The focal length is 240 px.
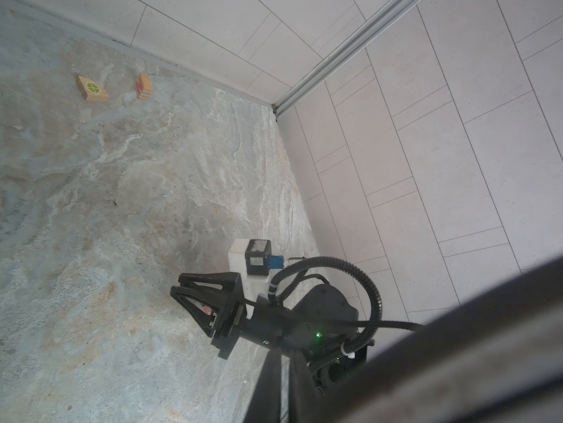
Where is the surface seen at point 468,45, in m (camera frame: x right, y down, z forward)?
(0.419, -0.345, 0.552)

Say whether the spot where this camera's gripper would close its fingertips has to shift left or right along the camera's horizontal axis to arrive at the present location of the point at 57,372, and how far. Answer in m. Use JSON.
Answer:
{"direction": "left", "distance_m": 0.247}

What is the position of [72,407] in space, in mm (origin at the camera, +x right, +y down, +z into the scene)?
(-232, 202, 249)

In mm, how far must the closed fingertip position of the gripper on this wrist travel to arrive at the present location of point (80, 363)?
312

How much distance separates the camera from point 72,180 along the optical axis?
32.2 cm

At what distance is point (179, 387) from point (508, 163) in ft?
2.476

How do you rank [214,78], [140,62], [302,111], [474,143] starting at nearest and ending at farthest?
[140,62]
[474,143]
[214,78]
[302,111]

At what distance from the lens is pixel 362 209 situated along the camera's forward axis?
2.376 feet

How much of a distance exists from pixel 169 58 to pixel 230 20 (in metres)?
0.156

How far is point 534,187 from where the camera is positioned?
50.4cm

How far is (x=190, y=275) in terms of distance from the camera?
330 mm

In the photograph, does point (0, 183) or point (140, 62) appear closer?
point (0, 183)

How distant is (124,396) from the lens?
0.284 metres

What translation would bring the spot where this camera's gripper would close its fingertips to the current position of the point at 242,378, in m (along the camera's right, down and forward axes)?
(-0.068, 0.224, 0.319)

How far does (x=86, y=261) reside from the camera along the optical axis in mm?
304

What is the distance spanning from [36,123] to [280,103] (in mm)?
655

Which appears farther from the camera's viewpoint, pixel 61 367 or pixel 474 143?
pixel 474 143

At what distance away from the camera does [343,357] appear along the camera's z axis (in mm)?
299

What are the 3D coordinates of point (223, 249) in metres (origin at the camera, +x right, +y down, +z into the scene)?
(-0.116, 0.072, 0.471)

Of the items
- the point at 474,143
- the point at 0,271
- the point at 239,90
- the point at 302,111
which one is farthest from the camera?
the point at 302,111

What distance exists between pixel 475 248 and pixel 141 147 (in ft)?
2.462

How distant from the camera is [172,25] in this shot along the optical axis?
48.3 cm

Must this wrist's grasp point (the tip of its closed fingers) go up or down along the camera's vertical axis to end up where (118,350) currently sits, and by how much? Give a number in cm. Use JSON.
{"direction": "down", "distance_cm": 11.2}

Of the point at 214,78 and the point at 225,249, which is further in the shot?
the point at 214,78

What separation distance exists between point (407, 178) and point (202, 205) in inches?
20.92

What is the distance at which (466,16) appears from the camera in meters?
0.550

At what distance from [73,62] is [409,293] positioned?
862 mm
